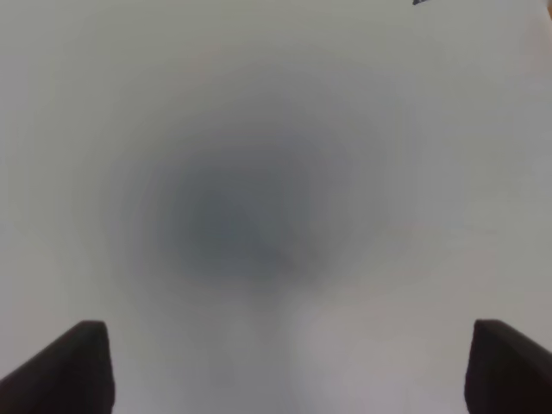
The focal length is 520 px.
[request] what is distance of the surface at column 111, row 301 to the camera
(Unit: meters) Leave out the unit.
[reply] 0.401
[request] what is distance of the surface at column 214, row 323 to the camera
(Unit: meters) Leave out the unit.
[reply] 0.400
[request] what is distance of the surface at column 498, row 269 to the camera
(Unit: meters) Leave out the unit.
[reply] 0.401
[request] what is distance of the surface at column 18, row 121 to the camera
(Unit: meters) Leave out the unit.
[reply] 0.404
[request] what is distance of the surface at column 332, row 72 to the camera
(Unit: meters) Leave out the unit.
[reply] 0.404
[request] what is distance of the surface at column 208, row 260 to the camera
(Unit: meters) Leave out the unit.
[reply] 0.401
